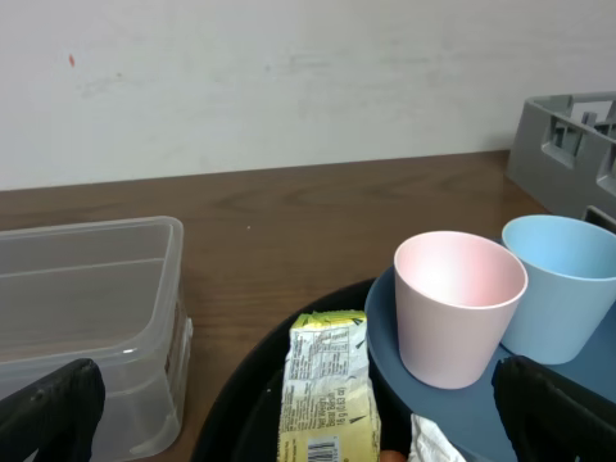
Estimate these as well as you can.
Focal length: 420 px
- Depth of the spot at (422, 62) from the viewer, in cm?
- Roughly 56.2 cm from the viewpoint.
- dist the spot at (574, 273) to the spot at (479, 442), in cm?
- roughly 13.7 cm
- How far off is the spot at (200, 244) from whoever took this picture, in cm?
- Close to 44.6 cm.
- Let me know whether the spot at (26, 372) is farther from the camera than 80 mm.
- Yes
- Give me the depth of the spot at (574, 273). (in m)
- I'd say 0.295 m.
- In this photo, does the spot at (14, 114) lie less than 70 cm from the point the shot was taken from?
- Yes
